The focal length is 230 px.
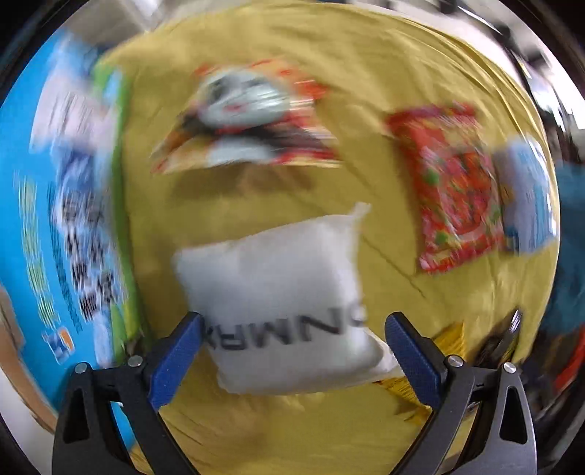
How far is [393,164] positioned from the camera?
12.7 centimetres

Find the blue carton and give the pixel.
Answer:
(55,219)

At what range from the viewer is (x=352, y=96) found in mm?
122

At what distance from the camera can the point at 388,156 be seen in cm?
12.6
